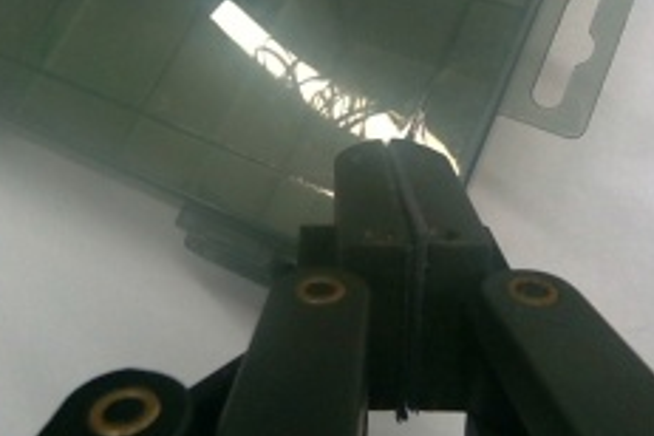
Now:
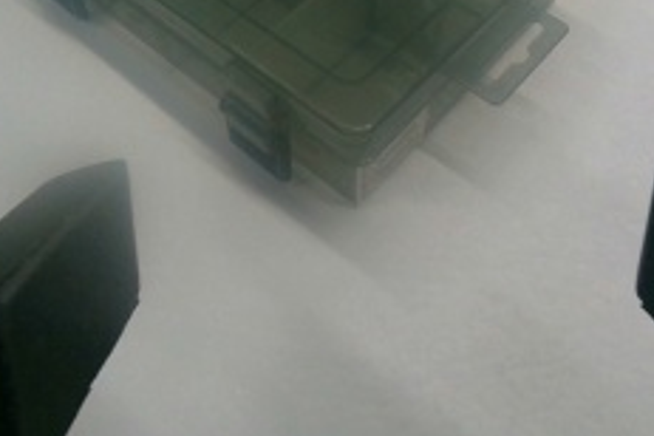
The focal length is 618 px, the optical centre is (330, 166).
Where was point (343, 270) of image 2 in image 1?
hidden
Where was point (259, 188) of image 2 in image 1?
[206, 286]
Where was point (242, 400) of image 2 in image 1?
out of view
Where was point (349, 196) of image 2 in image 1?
hidden
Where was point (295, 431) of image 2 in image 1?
out of view
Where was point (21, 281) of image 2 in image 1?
on the gripper
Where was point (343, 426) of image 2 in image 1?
out of view
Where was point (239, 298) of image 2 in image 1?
out of view
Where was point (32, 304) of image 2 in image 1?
on the gripper
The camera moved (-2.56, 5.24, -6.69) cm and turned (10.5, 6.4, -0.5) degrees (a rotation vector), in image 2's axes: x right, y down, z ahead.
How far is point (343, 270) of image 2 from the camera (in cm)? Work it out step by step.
Same point in image 1: hidden, so can't triangulate
Estimated depth ≈ 20.0 cm
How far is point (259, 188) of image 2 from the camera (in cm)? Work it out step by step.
Same point in image 1: (206, 286)
Lens distortion: small
With the camera's turn undone = (206, 286) rotated by (-10.5, -6.4, 0.5) degrees = (121, 414)
Shift in y = 414 - 188 = 226 px
Pixels from centre = 414 - 166 = 248 px
Depth = (focal length * move down - pixels from centre * move ahead) / shift = (618 * 5.24 - 248 * (-6.69)) / 226 = (3238.32 - (-1659.12)) / 226 = 4897.44 / 226 = 21.7 cm
